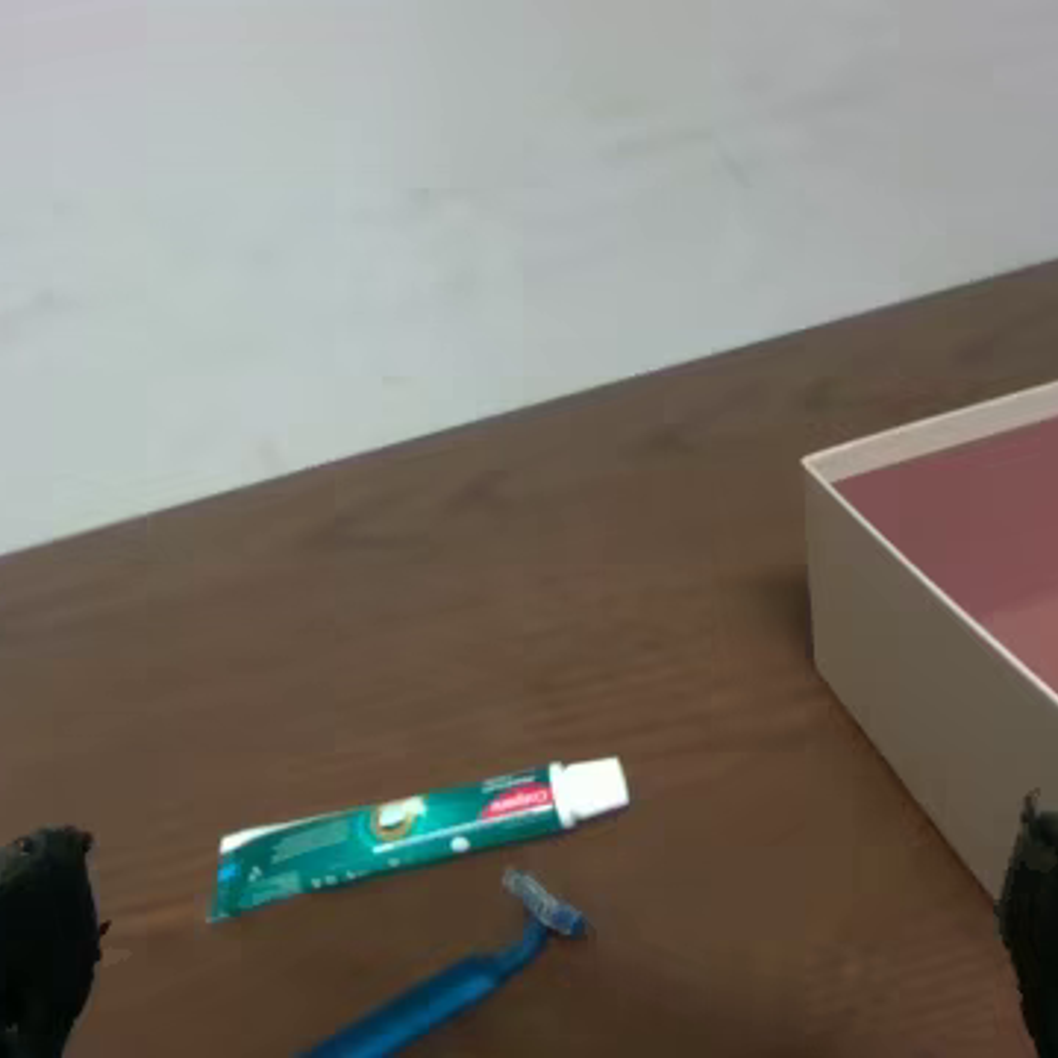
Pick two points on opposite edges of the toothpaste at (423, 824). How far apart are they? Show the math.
Physical span: about 14.3 cm
Endpoints: (218, 878), (622, 773)
Apparent span = sqrt((622 - 218)^2 + (878 - 773)^2) = 417 px
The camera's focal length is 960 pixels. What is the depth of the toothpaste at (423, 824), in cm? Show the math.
Distance from the camera = focal length * physical span / apparent span = 960 * 14.3 / 417 = 32.9 cm
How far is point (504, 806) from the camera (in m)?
0.317
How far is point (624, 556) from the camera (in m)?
0.454
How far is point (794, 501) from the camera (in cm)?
46.5
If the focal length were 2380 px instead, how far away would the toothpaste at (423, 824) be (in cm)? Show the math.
Distance from the camera = focal length * physical span / apparent span = 2380 * 14.3 / 417 = 81.6 cm
